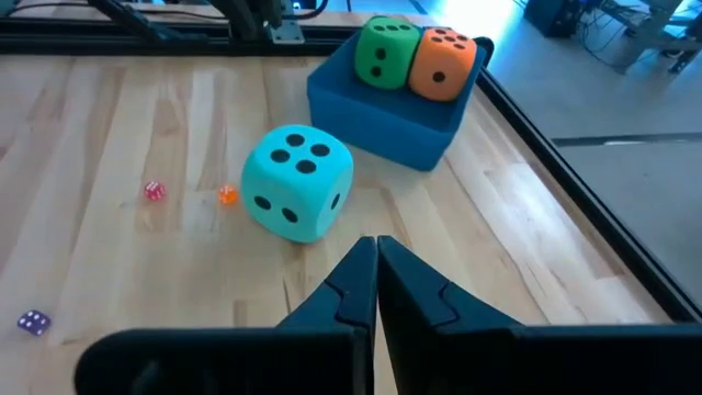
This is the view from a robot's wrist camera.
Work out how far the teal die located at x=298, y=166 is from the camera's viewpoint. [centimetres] 30.2 centimetres
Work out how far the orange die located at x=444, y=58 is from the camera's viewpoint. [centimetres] 48.9 centimetres
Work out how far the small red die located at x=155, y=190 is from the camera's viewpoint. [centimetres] 35.4 centimetres
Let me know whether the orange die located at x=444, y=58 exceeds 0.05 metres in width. yes
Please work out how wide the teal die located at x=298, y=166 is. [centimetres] 9.5 centimetres
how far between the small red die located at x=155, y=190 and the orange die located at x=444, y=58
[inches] 15.6 inches
